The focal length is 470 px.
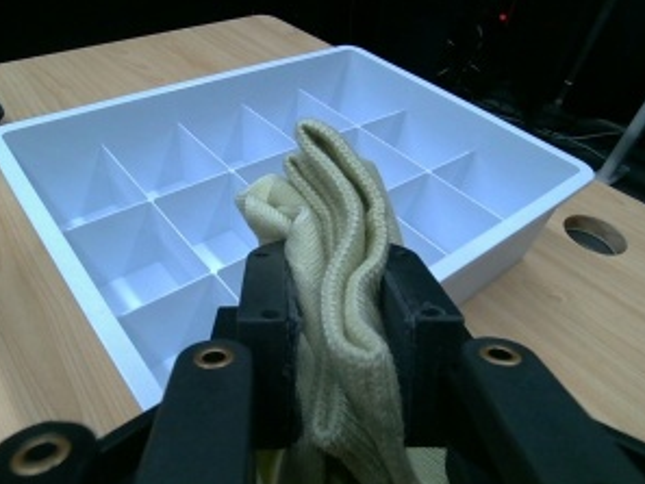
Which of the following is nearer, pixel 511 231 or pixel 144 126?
pixel 511 231

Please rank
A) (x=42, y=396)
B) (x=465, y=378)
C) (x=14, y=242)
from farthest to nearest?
(x=14, y=242) → (x=42, y=396) → (x=465, y=378)

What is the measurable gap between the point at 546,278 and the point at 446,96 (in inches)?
6.33

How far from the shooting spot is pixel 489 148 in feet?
1.209

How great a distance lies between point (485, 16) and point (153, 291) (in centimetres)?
212.9

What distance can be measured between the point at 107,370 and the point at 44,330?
0.050 metres

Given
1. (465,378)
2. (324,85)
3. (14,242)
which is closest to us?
(465,378)

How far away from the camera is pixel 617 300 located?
351 millimetres

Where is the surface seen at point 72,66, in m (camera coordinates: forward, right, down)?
(0.532, -0.292, -0.206)

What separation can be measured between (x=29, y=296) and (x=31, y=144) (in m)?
0.097

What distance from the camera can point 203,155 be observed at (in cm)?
34.1

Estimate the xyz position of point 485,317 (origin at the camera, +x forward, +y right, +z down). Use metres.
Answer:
(0.321, 0.108, 0.051)

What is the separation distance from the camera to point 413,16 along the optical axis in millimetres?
1907

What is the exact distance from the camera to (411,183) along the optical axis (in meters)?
0.341

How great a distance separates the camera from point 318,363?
0.266 ft

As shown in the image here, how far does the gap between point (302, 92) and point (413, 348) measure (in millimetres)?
377

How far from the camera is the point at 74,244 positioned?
26.5cm

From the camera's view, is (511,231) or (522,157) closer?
(511,231)

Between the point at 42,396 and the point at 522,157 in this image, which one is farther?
the point at 522,157

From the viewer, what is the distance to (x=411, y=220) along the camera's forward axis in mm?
370

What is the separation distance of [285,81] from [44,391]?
0.296 metres

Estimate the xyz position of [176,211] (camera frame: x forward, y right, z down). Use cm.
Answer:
(30.4, -9.6, -2.0)

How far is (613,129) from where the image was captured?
2.147 meters
